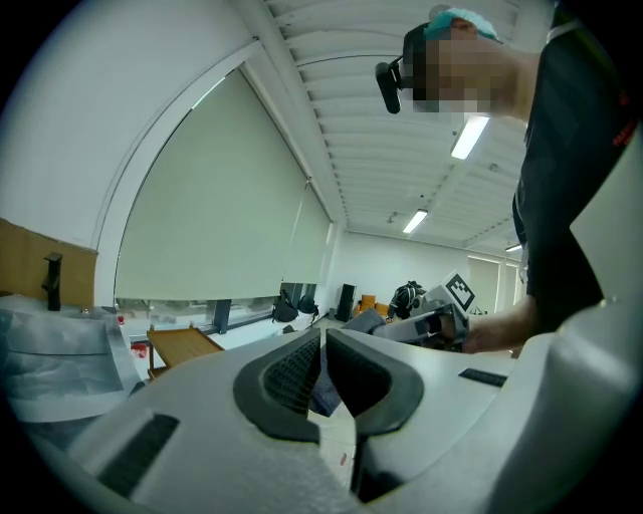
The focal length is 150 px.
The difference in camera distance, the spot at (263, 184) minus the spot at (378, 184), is -1.19 meters.
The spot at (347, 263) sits 4.56 meters from the camera.
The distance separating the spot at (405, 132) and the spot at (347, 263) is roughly 3.62 meters.
